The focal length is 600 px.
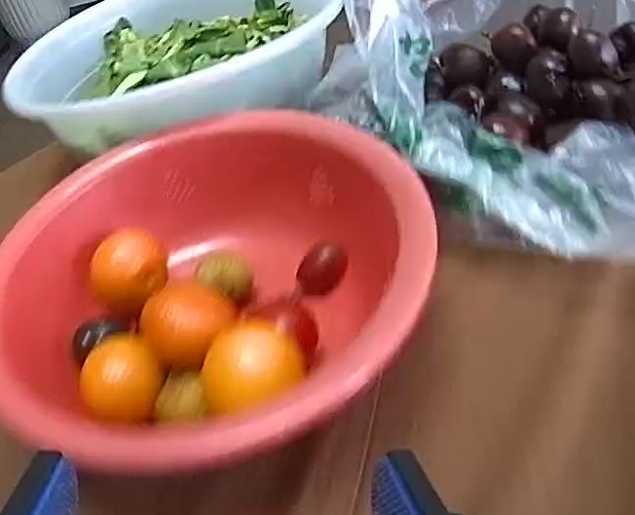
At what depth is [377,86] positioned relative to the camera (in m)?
0.277

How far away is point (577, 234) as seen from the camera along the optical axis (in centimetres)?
23.8

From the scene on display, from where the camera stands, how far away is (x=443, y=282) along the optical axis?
0.897 ft

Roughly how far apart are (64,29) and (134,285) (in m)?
0.268

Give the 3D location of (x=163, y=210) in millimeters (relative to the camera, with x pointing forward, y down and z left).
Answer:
(306, -25, 80)

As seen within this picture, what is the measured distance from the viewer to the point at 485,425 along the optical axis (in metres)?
0.216

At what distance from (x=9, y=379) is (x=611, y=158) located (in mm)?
273

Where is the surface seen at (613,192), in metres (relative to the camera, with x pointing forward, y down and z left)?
(0.239, -0.030, -0.130)

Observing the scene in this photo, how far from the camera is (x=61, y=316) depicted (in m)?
0.263

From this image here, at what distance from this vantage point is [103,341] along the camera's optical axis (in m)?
0.236

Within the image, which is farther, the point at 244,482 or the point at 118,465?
the point at 244,482

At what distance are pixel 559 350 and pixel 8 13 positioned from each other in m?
2.315

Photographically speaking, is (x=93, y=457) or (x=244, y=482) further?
(x=244, y=482)

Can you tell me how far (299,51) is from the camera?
1.043ft

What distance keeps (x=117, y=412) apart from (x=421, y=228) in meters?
0.137

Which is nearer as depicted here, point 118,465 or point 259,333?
point 118,465

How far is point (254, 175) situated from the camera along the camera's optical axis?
30.2 cm

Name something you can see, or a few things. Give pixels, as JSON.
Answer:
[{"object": "clear plastic bag", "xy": [561, 178]}]
